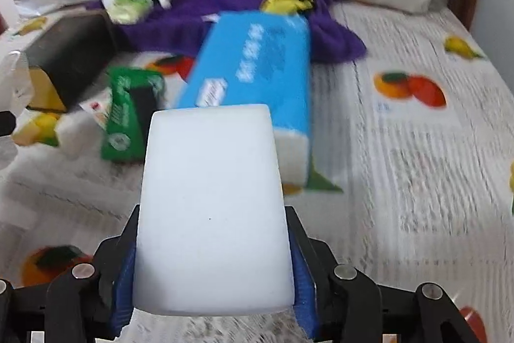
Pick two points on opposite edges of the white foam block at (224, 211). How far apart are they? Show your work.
Real span ≈ 5.0 cm
Endpoints: (140, 216), (284, 208)
Span in the image = √((284 - 140)² + (216 - 208)²) = 144 px
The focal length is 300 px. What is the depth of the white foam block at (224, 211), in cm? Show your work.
Depth = focal length × real span / span in the image = 300 × 5.0 / 144 = 10.4 cm
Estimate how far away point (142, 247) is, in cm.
9.5
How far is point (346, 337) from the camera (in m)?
0.051
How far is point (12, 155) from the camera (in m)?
0.200
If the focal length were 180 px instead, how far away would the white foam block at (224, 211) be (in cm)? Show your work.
Depth = focal length × real span / span in the image = 180 × 5.0 / 144 = 6.2 cm
